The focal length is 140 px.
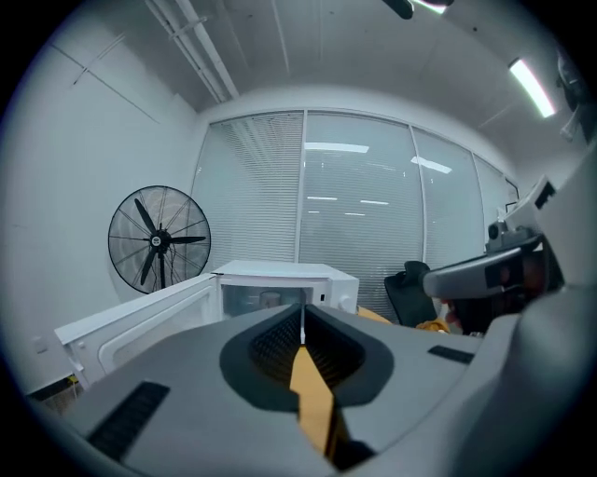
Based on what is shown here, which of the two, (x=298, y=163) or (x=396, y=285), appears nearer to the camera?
(x=396, y=285)

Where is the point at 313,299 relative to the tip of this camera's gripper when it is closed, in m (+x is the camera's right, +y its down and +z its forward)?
(0.035, 0.141, 0.310)

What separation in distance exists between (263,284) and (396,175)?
133.8 cm

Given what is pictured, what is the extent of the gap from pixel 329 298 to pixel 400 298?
72.7 centimetres

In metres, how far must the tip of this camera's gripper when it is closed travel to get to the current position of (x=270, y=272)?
0.348

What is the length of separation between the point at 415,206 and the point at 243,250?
1.519m

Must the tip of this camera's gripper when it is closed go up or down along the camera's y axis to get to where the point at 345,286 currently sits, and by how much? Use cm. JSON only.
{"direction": "down", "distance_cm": 9.6}

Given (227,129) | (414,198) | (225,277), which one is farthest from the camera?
(227,129)

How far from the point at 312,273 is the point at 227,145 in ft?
4.823

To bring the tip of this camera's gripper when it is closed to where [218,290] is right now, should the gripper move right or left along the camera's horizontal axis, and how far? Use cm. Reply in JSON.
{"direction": "left", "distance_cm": 24.0}

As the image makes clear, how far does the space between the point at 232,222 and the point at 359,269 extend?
3.629 ft

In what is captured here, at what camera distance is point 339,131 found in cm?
108.5

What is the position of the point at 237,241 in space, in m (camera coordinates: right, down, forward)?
(-0.524, 0.033, 1.116)

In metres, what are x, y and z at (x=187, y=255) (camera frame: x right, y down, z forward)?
(-0.925, 0.148, 0.977)

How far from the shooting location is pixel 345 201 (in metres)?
1.060

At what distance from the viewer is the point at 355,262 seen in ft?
3.402

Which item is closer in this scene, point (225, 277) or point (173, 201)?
point (225, 277)

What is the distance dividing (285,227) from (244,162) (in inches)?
28.42

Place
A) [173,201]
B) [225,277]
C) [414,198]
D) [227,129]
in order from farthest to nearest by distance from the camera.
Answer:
[227,129] → [414,198] → [173,201] → [225,277]

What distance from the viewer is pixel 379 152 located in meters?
1.052

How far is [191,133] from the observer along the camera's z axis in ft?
3.751

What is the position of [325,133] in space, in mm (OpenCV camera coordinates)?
(224, -944, 1093)

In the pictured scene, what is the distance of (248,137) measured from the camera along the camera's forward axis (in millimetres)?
1150

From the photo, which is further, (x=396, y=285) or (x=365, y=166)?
(x=365, y=166)

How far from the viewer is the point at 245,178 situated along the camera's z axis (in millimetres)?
1132

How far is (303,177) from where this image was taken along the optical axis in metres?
1.090

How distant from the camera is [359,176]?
1.059 meters
